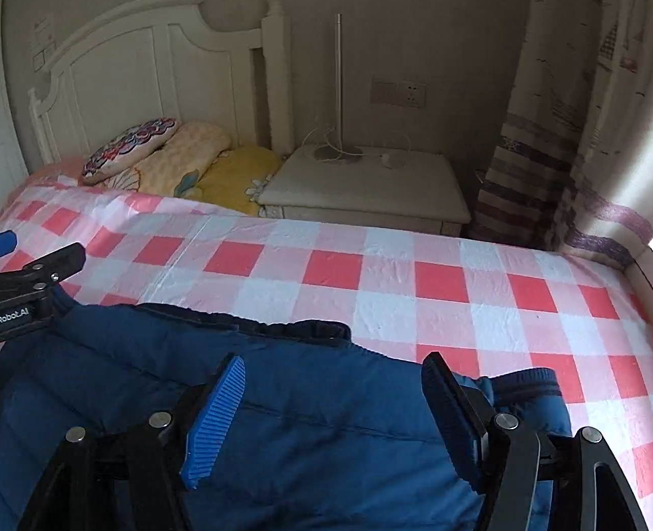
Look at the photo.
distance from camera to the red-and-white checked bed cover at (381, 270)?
13.0 inches.
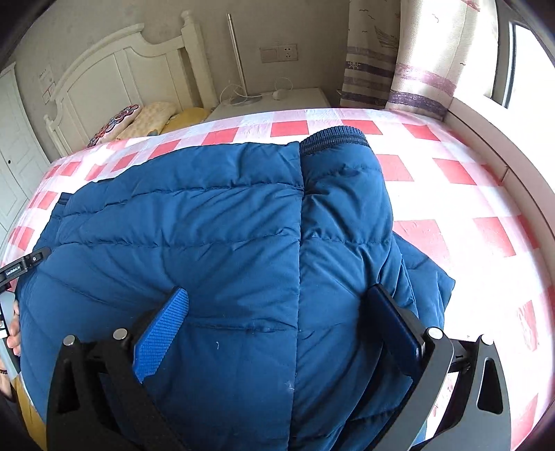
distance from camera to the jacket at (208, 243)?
4.9 inches.
